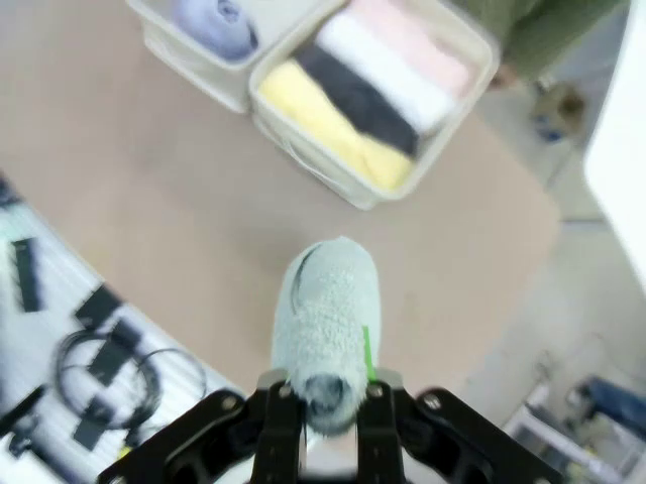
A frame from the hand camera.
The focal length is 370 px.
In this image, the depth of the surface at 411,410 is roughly 100 millimetres.
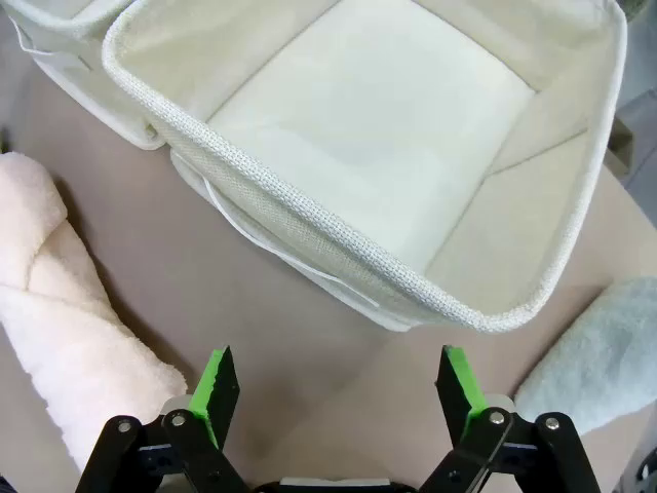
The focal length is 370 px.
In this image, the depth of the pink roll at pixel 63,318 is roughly 155 millimetres.
